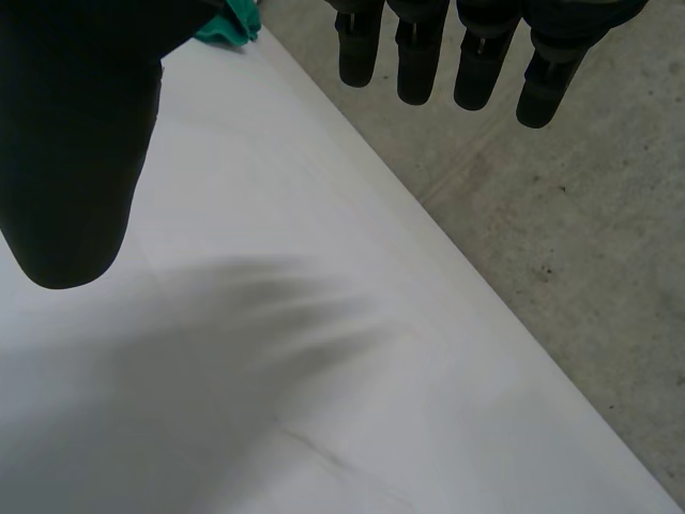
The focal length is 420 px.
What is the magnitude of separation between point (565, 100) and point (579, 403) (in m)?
0.409

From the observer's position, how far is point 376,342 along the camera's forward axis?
287 millimetres

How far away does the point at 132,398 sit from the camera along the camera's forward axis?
0.154 m

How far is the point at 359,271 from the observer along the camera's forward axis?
0.344m

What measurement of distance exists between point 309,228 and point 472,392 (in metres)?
0.182

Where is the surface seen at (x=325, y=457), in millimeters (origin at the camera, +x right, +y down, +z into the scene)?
(-6, 94, 192)

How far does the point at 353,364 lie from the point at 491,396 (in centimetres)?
16.1

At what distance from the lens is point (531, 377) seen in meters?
0.458

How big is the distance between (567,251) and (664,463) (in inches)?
11.47

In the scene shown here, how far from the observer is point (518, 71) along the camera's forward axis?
619 mm

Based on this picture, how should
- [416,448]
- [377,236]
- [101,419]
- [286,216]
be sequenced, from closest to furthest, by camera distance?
[101,419] < [416,448] < [286,216] < [377,236]

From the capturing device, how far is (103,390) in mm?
149

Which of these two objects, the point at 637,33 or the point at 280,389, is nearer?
the point at 280,389

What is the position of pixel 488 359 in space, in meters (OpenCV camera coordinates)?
(0.143, 0.101, 0.402)

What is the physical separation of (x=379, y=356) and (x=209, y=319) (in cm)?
12.2

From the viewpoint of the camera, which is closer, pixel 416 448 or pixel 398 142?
pixel 416 448

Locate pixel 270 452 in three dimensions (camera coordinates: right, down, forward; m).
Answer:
(-0.028, 0.083, 0.175)

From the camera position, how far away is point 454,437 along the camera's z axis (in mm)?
272

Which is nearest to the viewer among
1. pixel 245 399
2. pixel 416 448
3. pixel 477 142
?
pixel 245 399

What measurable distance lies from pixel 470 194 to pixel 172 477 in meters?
0.606

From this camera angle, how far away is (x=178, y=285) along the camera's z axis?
0.205 m

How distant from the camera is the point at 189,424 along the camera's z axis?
0.529ft

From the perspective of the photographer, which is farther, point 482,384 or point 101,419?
point 482,384
